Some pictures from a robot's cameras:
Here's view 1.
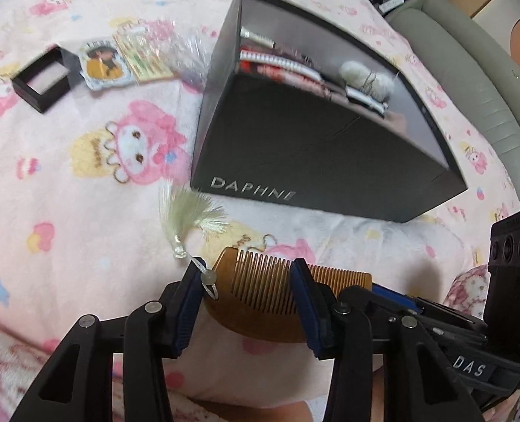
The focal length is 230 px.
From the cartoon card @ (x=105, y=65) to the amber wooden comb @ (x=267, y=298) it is twenty-six centimetres.
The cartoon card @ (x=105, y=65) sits sixteen centimetres from the camera.
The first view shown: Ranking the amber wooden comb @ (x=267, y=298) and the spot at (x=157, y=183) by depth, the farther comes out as the spot at (x=157, y=183).
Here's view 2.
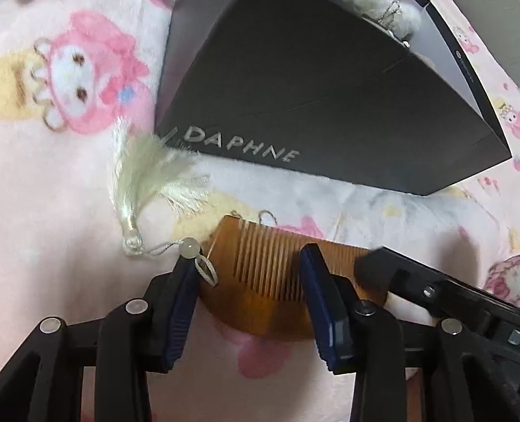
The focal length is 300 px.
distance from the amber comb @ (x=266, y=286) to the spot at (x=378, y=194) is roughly thirteen centimetres
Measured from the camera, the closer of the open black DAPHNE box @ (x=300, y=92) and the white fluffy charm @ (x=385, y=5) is the open black DAPHNE box.
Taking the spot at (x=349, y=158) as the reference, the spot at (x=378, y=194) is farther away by four centimetres.
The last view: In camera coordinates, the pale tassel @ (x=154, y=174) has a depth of thirteen centimetres.
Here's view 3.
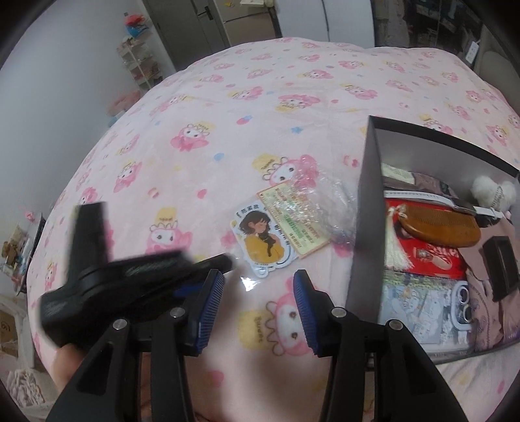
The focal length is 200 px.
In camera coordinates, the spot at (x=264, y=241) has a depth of twenty-three centimetres.
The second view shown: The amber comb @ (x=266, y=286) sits twelve centimetres from the camera.
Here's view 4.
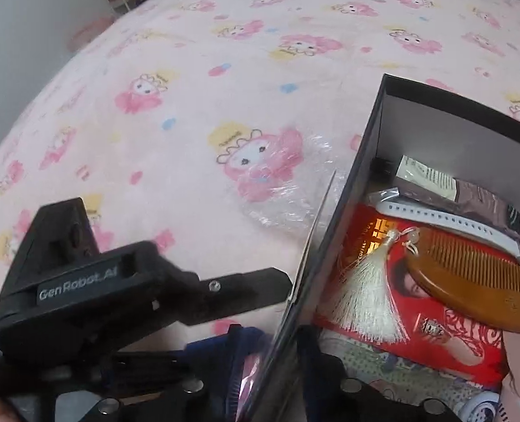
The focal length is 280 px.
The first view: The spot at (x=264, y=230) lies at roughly seventeen centimetres from the camera.
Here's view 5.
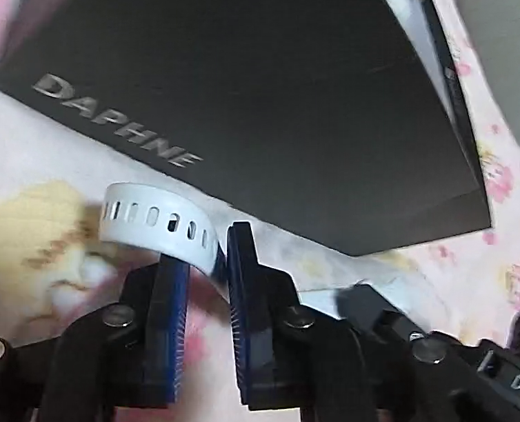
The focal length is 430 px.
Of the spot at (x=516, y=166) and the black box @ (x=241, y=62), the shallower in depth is the black box @ (x=241, y=62).
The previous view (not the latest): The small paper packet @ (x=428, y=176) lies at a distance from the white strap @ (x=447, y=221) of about four centimetres.
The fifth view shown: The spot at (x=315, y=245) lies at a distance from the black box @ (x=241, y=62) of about sixteen centimetres.
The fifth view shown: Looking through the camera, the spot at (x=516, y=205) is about sixty centimetres away.
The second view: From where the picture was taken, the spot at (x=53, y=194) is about ten centimetres away.
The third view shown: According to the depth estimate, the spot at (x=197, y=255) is twenty-four centimetres from the camera.
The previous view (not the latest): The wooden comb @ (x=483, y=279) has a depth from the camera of thirteen centimetres.
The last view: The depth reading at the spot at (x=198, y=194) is sixteen centimetres.
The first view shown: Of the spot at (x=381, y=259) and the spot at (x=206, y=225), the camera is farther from the spot at (x=381, y=259).
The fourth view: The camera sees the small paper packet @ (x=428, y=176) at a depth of eighteen centimetres.
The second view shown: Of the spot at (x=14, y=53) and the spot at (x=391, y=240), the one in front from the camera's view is the spot at (x=14, y=53).
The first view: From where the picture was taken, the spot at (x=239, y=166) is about fourteen centimetres away.
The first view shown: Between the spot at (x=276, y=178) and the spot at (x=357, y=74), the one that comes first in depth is the spot at (x=276, y=178).
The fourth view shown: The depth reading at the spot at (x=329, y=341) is fourteen centimetres.
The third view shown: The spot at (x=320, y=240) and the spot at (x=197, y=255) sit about fifteen centimetres from each other.
